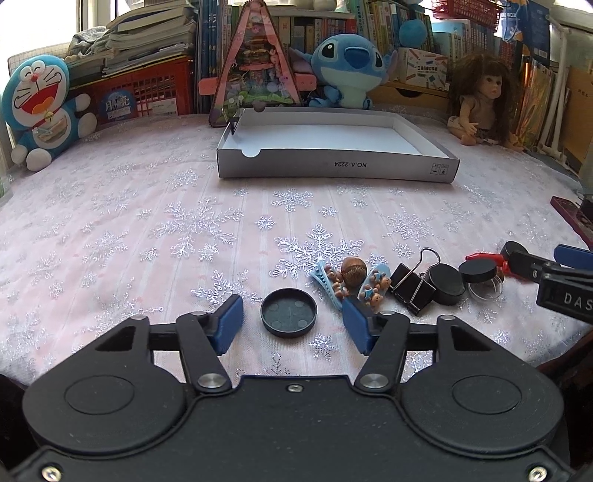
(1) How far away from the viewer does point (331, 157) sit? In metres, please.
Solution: 0.298 m
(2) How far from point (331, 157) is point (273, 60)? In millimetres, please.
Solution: 288 mm
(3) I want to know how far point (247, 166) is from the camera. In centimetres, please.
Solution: 29.7 cm
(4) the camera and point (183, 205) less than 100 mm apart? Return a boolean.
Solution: false
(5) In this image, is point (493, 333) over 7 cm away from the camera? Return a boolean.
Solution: true
